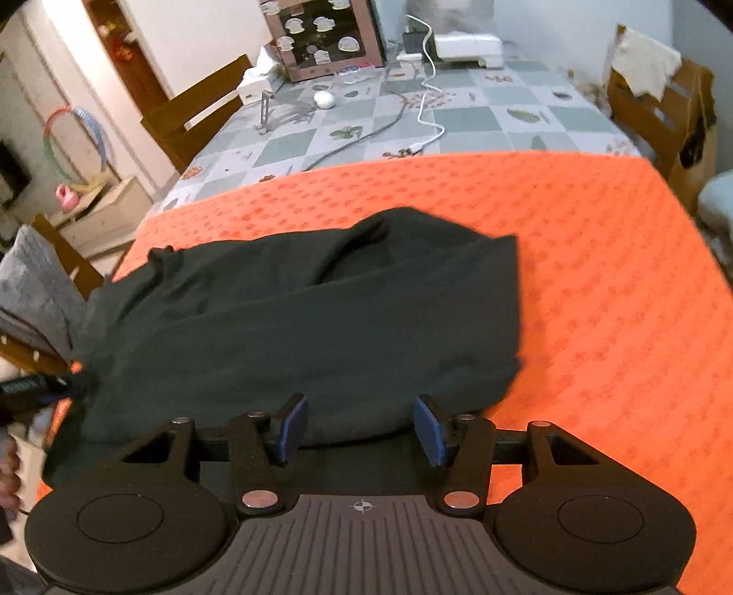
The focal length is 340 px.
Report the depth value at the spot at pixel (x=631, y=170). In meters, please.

0.306 m

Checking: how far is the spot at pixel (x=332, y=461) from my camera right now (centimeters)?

21.1 cm

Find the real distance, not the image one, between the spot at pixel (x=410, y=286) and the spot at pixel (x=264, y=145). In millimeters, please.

462 mm

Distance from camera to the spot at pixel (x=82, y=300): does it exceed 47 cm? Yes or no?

Yes

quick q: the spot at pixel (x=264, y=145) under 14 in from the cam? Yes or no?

No

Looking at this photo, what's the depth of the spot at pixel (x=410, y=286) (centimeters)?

26.6 cm

